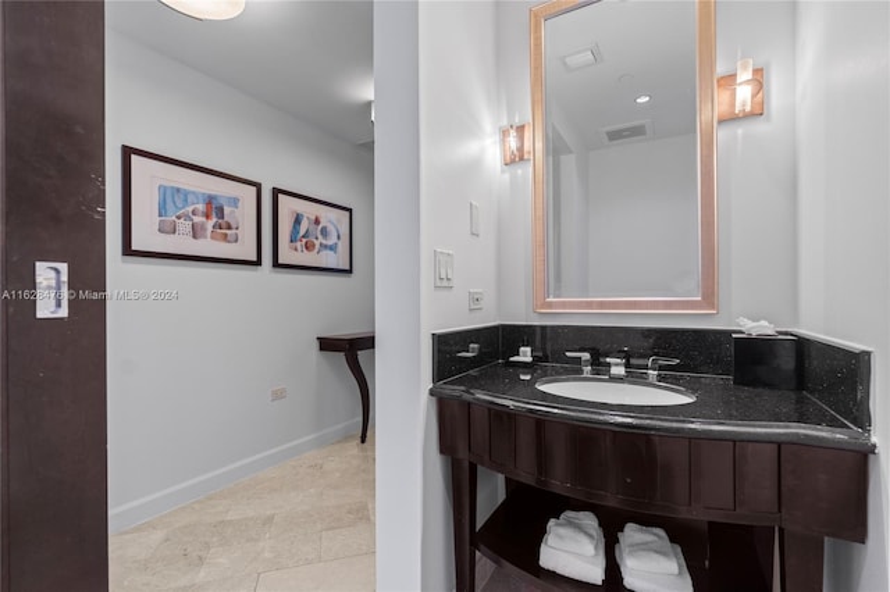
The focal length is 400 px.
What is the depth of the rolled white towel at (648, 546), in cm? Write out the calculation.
Endpoints: (620, 554), (675, 554)
Actual size ~ 15.3 cm
Size in the image = 675 - 620 = 55 px
Distance = focal length * actual size / size in the image = 400 * 15.3 / 55 = 111.3 cm
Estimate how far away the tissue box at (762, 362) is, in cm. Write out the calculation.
Endpoints: (732, 362), (799, 362)
Actual size ~ 19.8 cm
Size in the image = 799 - 732 = 67 px
Distance = focal length * actual size / size in the image = 400 * 19.8 / 67 = 118.2 cm
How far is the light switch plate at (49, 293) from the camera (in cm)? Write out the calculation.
Endpoints: (51, 261), (51, 318)
Actual size ~ 11.2 cm
Size in the image = 318 - 261 = 57 px
Distance = focal length * actual size / size in the image = 400 * 11.2 / 57 = 78.6 cm
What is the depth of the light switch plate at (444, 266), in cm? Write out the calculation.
Endpoints: (444, 250), (444, 288)
Actual size ~ 12.8 cm
Size in the image = 288 - 250 = 38 px
Distance = focal length * actual size / size in the image = 400 * 12.8 / 38 = 134.7 cm
